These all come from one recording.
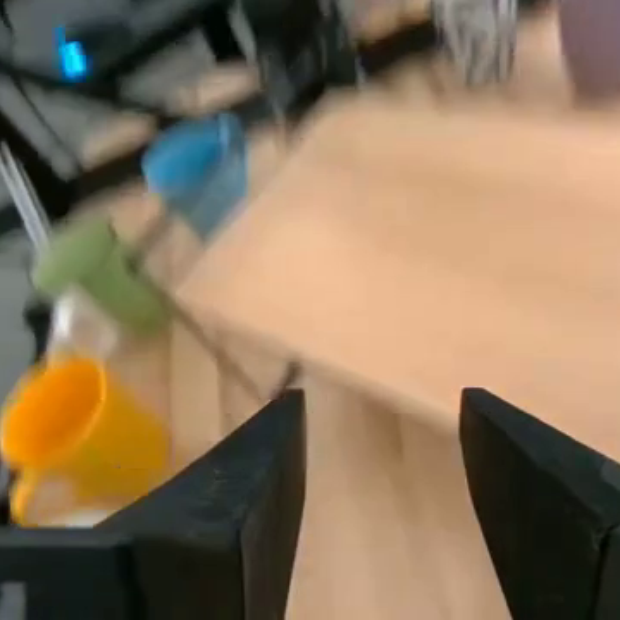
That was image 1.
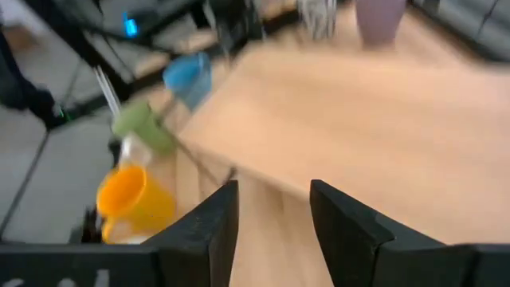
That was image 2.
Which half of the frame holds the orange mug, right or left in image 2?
left
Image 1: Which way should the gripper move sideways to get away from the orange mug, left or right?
right
